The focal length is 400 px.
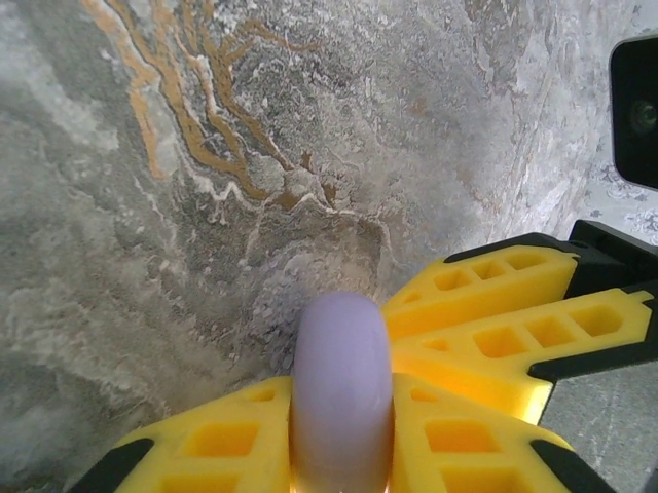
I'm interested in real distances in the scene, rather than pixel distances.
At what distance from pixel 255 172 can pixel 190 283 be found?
0.03 m

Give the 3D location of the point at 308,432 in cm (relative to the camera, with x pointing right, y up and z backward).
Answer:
(-0.3, -3.2, -7.0)

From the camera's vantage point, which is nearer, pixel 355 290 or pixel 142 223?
pixel 142 223

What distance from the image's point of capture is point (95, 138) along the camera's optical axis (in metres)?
0.06

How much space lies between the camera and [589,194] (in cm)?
54.9

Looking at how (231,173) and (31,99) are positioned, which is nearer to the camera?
(31,99)

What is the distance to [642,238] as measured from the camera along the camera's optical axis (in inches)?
20.81

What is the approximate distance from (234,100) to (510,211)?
0.723 ft

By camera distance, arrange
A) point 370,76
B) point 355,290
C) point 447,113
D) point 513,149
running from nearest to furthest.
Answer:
point 370,76 < point 355,290 < point 447,113 < point 513,149

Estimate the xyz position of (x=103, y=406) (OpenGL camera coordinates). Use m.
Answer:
(-0.041, -0.030, -0.074)

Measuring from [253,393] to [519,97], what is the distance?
0.21m

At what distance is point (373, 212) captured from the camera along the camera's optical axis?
0.13 metres

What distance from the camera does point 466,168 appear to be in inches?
7.10

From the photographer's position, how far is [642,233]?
1.730ft

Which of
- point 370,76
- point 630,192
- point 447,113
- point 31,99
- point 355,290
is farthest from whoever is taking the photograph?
point 630,192

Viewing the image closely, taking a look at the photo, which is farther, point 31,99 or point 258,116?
point 258,116

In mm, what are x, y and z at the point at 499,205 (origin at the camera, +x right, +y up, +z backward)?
(100, 24, -233)

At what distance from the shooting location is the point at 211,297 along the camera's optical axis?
0.09 meters

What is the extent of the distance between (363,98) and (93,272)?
3.14 inches

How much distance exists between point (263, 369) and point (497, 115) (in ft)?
0.54

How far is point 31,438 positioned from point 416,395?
0.07 m

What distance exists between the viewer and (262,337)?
10.4 cm

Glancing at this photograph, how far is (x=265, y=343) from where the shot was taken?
0.10 meters
